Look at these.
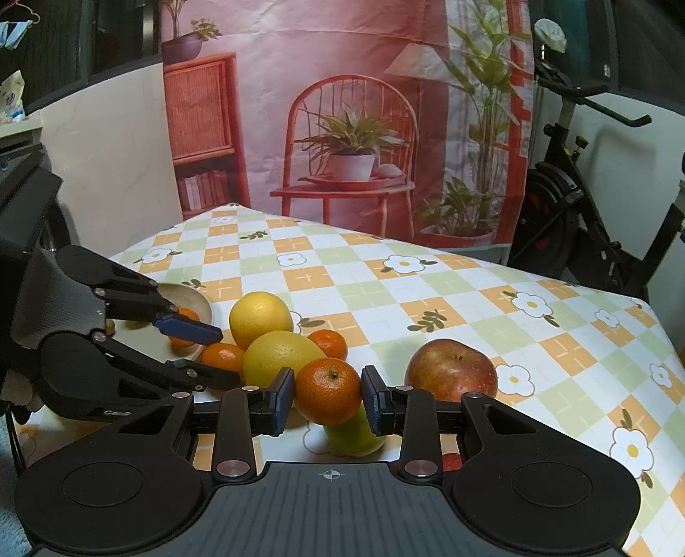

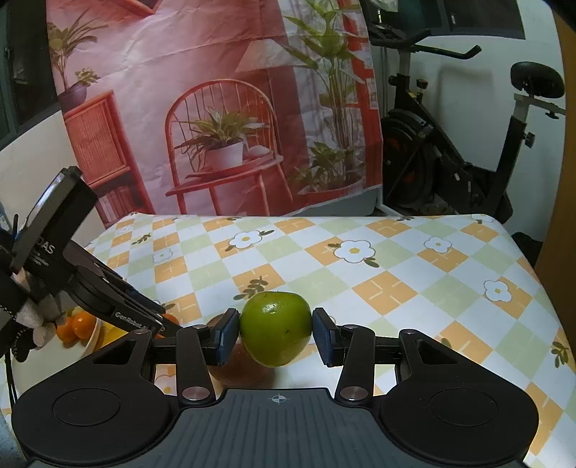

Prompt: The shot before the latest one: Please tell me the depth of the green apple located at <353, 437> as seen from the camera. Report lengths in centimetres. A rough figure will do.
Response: 18cm

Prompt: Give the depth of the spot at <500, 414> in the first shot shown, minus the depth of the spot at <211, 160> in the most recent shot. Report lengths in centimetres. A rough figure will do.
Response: -85cm

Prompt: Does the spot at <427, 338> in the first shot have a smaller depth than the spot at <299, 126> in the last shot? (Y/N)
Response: Y

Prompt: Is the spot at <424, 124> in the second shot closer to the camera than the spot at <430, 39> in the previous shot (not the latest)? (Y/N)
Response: N

